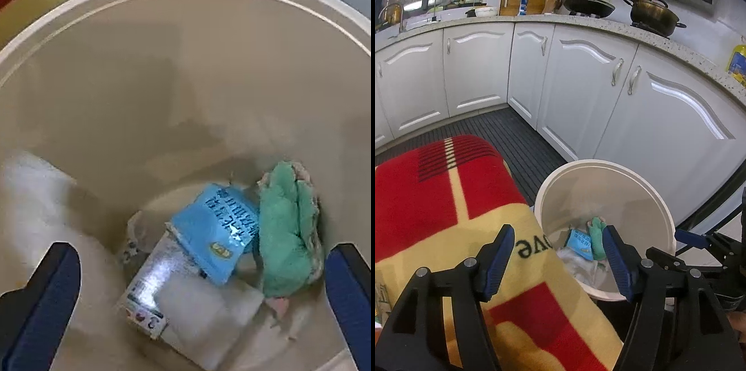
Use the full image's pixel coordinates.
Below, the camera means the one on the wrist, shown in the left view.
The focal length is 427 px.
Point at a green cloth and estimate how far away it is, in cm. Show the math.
Position in the image: (285, 232)
Opposite edges: (285, 161), (293, 295)
Apparent span = √((293 − 285)² + (295 − 161)²) = 134 px
Actual span ≈ 11.8 cm
Depth = focal length × actual span ÷ apparent span = 427 × 11.8 ÷ 134 = 37.6 cm
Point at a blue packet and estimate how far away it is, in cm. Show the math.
Position in the image: (217, 228)
Opposite edges: (196, 200), (244, 255)
Apparent span = √((244 − 196)² + (255 − 200)²) = 73 px
Actual span ≈ 6.7 cm
Depth = focal length × actual span ÷ apparent span = 427 × 6.7 ÷ 73 = 39.2 cm
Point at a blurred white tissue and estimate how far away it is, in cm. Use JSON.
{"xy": [199, 310], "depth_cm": 33.2}
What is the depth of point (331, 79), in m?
0.262
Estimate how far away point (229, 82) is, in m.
0.326
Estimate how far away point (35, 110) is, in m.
0.272
